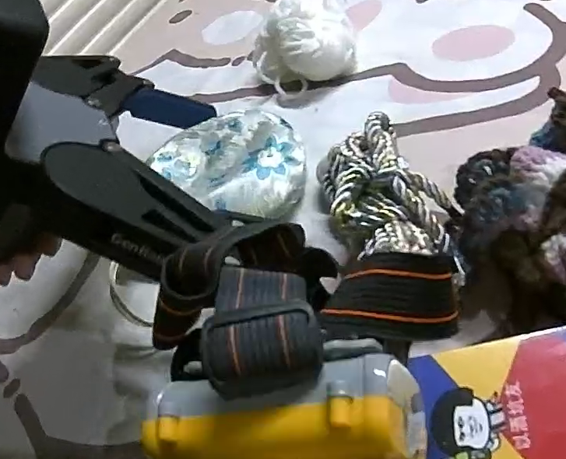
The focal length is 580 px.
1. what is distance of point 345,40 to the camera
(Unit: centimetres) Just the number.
34.0
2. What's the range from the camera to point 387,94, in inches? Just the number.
12.9
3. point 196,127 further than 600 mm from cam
No
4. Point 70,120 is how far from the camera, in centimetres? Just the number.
23.5
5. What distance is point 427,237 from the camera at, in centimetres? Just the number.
21.7
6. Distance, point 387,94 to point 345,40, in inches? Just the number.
1.8
